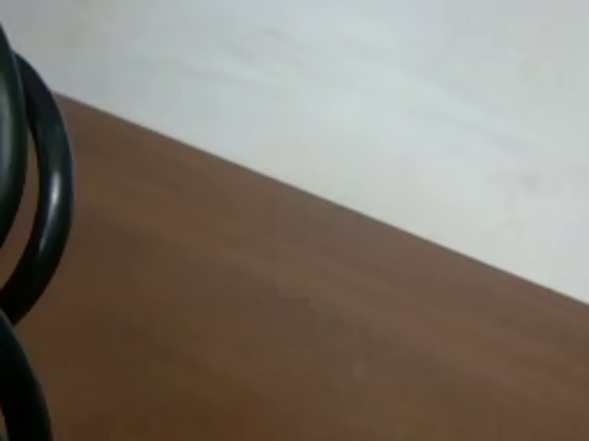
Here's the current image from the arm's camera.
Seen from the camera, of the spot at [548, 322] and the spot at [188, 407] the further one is the spot at [548, 322].
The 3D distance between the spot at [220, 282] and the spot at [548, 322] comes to 28.8 cm.
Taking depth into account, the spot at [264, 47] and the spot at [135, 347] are 30.6 cm apart.
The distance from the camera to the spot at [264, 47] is 71.0 cm.
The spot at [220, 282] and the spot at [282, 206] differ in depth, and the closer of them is the spot at [220, 282].
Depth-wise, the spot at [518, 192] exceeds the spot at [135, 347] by 9.4 cm.
